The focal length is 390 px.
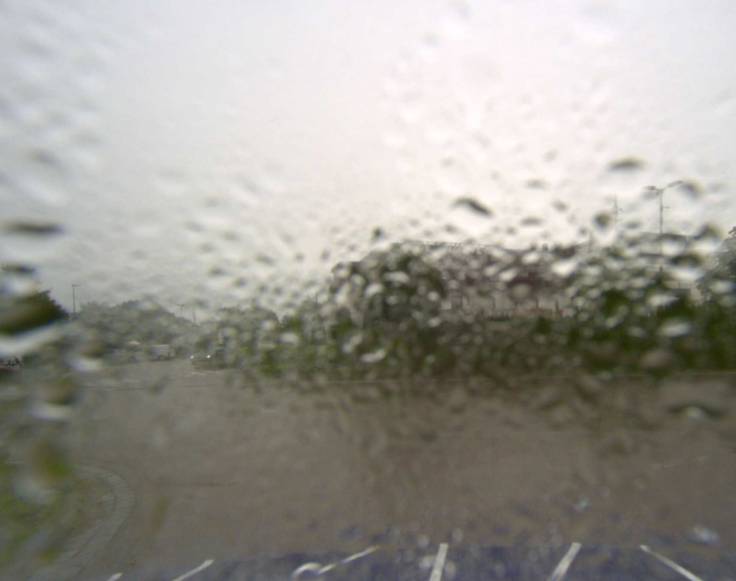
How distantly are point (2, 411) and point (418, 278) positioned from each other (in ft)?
55.7

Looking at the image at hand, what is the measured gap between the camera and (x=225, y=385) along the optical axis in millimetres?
19151

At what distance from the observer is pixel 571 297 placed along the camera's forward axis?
41250mm

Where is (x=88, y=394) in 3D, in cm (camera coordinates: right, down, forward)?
(-1167, 462, 1916)

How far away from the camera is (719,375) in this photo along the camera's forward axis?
13805mm

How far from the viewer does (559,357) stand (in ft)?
54.1

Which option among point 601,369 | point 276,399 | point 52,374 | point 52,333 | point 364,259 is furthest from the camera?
point 364,259

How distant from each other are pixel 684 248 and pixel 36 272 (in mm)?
80317

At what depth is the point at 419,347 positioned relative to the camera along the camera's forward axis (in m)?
18.0

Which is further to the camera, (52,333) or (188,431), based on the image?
(52,333)

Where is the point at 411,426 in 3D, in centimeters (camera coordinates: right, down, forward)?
(93, 280, 778)

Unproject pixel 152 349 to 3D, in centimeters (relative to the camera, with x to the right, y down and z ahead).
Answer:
(-2475, 745, 5207)

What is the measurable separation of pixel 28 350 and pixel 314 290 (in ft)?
71.9

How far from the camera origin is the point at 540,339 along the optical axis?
16.8 m

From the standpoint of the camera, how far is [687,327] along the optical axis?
15260 millimetres

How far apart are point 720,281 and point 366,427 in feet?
82.5

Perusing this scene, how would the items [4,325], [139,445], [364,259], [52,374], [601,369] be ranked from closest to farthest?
[139,445]
[601,369]
[4,325]
[52,374]
[364,259]

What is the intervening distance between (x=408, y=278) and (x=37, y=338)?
20361 mm

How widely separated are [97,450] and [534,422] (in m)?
8.34

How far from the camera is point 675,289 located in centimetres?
6055

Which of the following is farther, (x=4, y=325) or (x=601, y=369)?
(x=4, y=325)

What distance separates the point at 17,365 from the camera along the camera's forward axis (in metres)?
24.7

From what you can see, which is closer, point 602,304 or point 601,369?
point 601,369
